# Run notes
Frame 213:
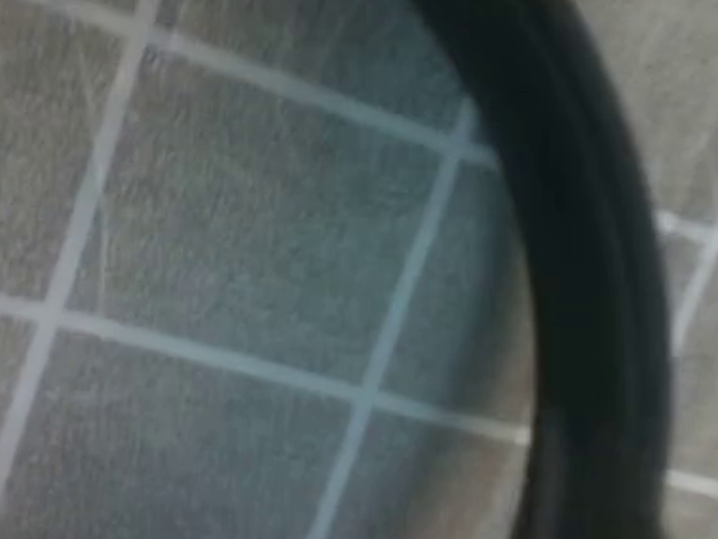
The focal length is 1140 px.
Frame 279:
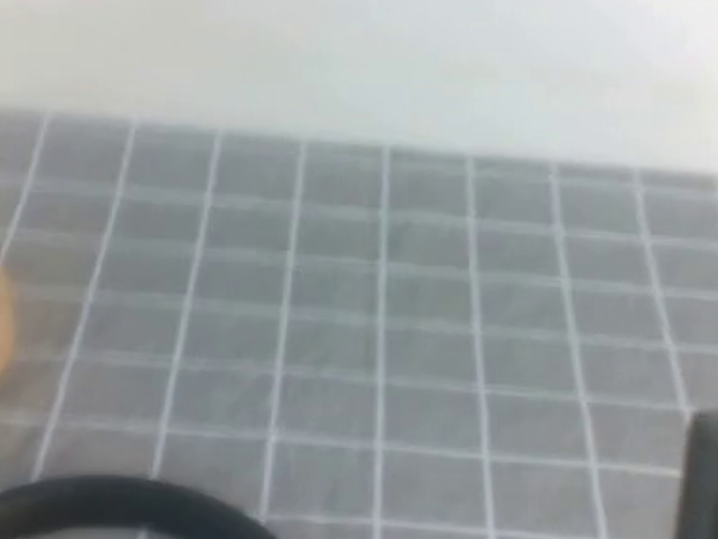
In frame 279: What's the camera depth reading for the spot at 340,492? 48.9 cm
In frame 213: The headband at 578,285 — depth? 17.0 cm
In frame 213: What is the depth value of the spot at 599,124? 16.7 cm
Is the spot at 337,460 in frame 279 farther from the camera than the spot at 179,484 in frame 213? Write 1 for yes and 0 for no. 1
